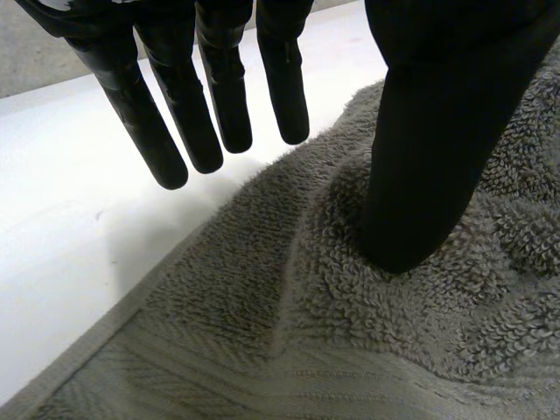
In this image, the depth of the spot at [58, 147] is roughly 29.5 cm.
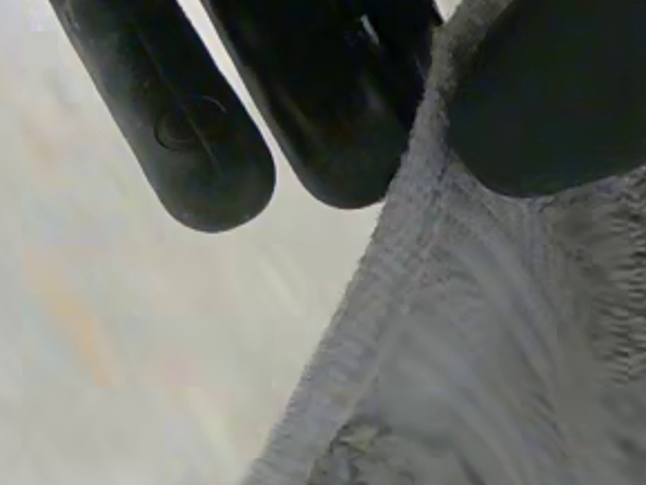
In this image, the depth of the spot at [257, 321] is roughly 59.3 cm.
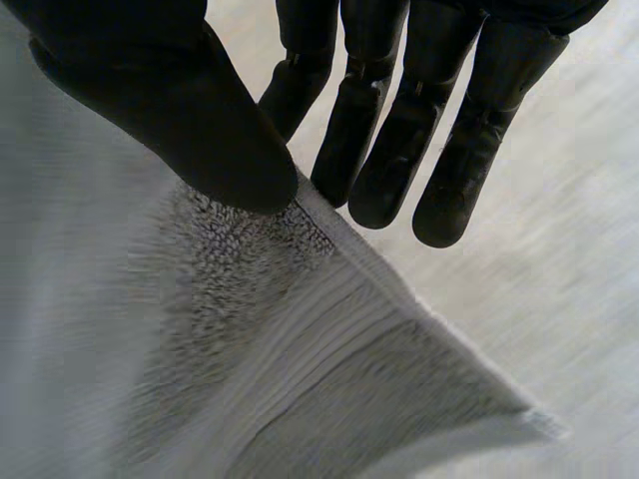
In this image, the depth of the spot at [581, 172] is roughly 51.9 cm.
